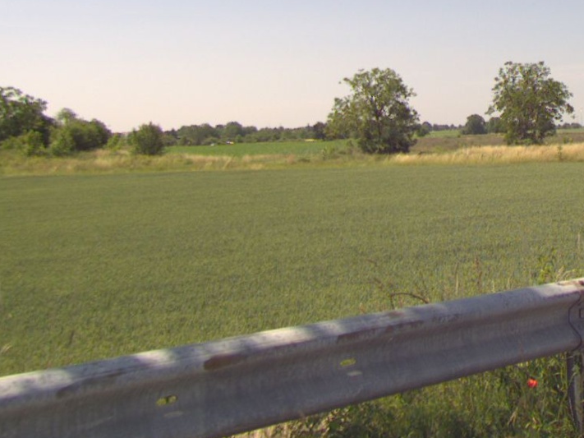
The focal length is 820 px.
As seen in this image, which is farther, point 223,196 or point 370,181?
point 370,181

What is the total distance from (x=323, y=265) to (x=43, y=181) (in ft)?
164

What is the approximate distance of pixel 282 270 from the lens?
23.6m

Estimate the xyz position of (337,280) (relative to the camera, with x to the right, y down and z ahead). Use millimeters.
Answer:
(1214, 1506, 21127)

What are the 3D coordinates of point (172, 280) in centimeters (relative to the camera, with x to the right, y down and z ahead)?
(-305, 154, 2315)

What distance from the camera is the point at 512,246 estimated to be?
25.1 m

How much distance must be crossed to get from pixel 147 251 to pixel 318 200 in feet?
50.3

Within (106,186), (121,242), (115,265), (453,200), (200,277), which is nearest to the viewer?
(200,277)

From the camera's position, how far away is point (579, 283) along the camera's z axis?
18773 mm

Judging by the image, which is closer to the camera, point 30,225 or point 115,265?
point 115,265

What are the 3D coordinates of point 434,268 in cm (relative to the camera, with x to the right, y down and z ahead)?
(385, 132, 2214)

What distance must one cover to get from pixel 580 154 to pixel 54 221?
46.7m

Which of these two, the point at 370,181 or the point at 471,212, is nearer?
the point at 471,212

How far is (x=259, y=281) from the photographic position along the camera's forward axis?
22148 mm

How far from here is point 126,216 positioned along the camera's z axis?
40.7 metres

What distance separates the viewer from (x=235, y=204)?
43898mm

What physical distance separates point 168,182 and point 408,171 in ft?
56.3

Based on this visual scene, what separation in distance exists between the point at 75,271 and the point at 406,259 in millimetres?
9654

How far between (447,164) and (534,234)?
39.5 meters

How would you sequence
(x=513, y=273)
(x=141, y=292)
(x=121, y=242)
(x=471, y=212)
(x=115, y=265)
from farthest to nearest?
(x=471, y=212) > (x=121, y=242) > (x=115, y=265) > (x=141, y=292) > (x=513, y=273)

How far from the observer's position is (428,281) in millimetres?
19926

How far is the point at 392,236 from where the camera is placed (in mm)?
28735

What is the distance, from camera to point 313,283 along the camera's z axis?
21003mm
